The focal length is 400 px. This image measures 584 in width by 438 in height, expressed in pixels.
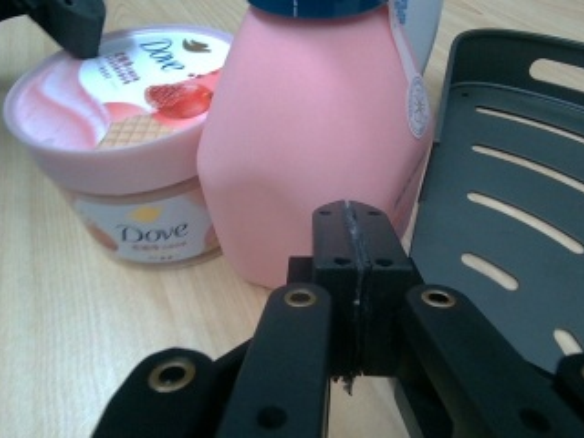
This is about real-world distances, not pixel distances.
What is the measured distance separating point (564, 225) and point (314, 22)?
164 millimetres

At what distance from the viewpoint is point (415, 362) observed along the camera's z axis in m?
0.070

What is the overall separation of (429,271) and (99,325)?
0.465 feet

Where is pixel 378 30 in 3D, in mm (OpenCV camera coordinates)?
(20, -44, 91)

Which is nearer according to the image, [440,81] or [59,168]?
[59,168]

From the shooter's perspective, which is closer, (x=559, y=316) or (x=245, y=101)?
(x=245, y=101)

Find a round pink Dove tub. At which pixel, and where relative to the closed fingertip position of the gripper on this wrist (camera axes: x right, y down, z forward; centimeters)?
[115,137], offset (-7.4, -3.4, 2.7)

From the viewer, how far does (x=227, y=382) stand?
2.48 inches

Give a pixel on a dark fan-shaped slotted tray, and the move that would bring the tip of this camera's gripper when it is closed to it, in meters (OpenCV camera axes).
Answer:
(561, 183), offset (0.128, -0.025, 0.090)

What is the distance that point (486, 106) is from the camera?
24.8 centimetres

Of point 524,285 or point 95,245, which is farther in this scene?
point 95,245

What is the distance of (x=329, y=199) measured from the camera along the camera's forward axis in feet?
0.347

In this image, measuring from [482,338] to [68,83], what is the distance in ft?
0.569

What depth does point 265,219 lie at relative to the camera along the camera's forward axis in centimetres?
12.4

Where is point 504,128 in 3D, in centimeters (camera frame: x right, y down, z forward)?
(12.8, -5.5, 23.4)

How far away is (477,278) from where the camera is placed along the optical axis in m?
0.168

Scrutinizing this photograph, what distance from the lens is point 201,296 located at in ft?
0.565

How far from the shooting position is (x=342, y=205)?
0.103 m

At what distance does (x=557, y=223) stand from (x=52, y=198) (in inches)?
10.29

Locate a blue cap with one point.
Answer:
(318, 6)
